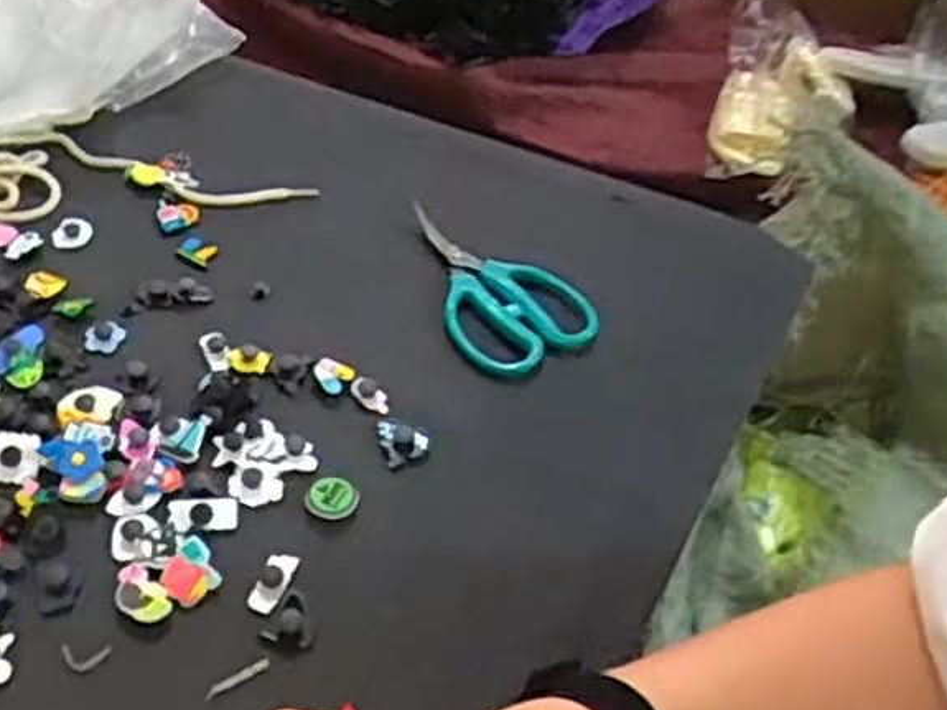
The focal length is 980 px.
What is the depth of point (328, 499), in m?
0.498
